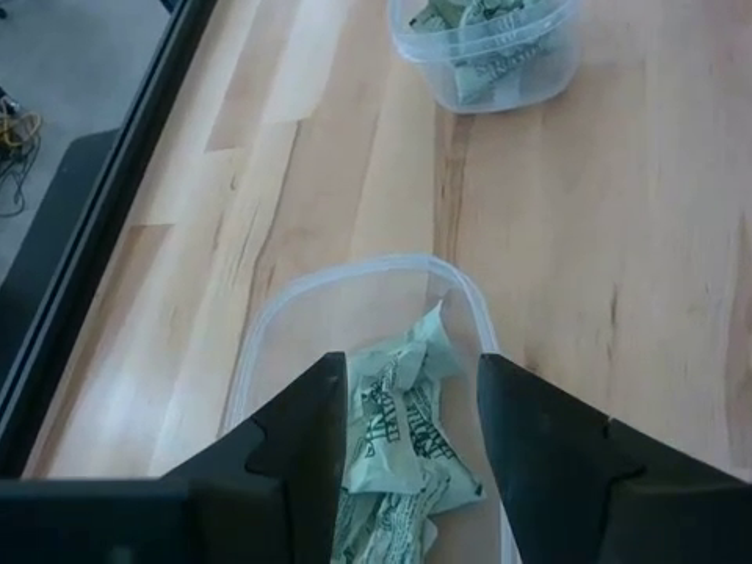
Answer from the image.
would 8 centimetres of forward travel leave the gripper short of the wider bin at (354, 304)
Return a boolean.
true
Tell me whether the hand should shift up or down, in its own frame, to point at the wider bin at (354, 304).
down
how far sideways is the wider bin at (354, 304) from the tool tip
left by 1.7 centimetres
